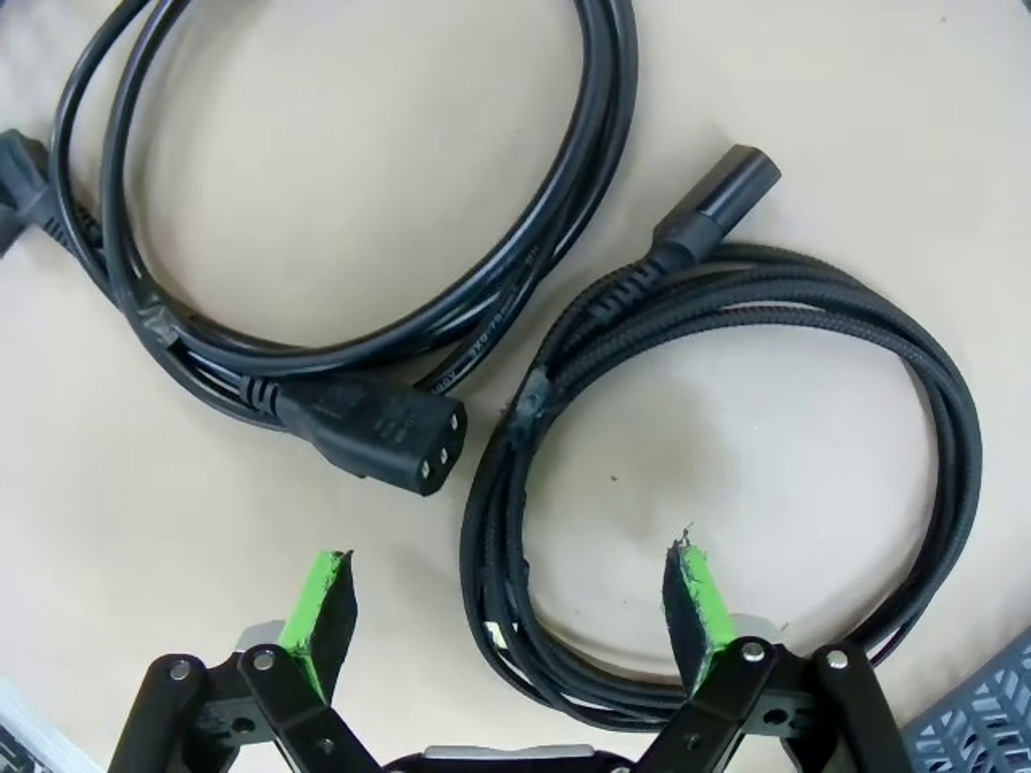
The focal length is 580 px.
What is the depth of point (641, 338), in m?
0.136
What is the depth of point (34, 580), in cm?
19.4
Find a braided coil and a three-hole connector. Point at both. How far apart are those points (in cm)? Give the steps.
Braided coil: pixel (949, 459), depth: about 14.6 cm
Three-hole connector: pixel (384, 429), depth: about 12.6 cm
Difference across the image: about 16.5 cm
Depth difference = 14.6 - 12.6 = 2.0 cm
Distance = sqrt(difference across the image^2 + depth difference^2) = sqrt(16.5^2 + 2.0^2) = 16.6 cm
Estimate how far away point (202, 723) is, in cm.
9.4
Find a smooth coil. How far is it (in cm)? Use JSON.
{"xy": [596, 179], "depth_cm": 13.0}
